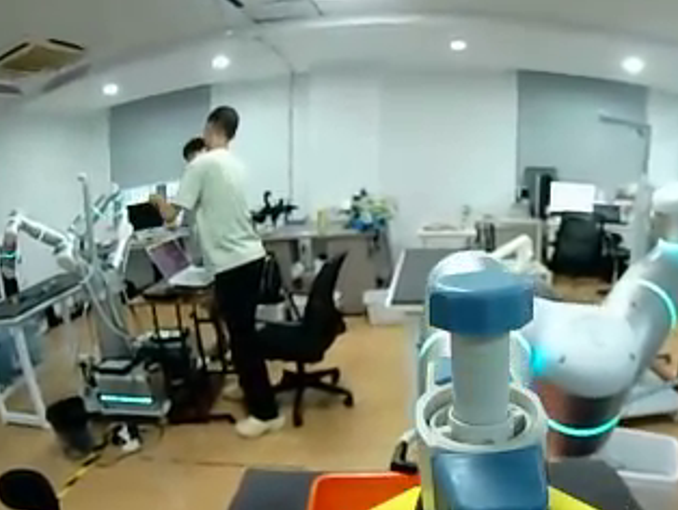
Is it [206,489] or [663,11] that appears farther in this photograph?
[663,11]

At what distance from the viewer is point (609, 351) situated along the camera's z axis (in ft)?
1.121

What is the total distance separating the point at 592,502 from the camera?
0.575m

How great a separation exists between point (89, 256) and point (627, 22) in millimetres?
4364

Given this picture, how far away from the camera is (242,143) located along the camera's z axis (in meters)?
5.476

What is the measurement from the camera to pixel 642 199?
191.2 cm

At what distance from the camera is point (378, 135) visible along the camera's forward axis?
5.068 metres

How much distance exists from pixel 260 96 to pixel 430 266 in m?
3.846

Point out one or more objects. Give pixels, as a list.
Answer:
- pipette (484, 474)

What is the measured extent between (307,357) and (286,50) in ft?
10.402

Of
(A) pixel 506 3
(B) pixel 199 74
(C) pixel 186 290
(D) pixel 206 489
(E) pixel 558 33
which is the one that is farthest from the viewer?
(B) pixel 199 74

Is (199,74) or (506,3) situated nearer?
(506,3)

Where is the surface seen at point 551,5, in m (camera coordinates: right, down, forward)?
(1.459, -2.014, 2.916)

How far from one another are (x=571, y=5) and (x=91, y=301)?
3.874m

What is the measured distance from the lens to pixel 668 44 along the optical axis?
9.980ft

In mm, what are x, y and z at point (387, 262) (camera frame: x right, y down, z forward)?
(465, 74, 4387)

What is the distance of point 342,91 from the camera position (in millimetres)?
4981

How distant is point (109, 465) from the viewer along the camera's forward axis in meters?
2.051
